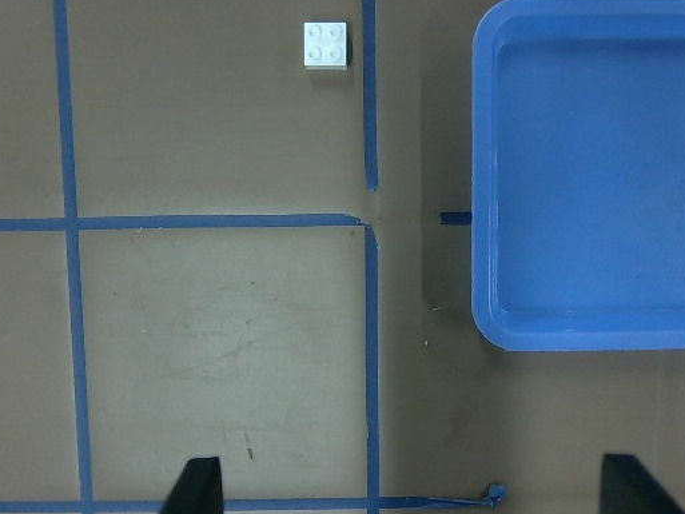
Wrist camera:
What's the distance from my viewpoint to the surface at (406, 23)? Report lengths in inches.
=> approx. 18.8 in
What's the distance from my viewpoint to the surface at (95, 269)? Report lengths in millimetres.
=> approx. 509 mm
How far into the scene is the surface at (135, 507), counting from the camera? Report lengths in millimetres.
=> approx. 534 mm
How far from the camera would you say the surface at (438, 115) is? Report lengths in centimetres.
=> approx. 48.5 cm
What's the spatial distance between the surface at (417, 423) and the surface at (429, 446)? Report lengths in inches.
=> approx. 0.9 in
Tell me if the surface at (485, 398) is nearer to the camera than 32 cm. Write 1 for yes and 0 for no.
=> 0
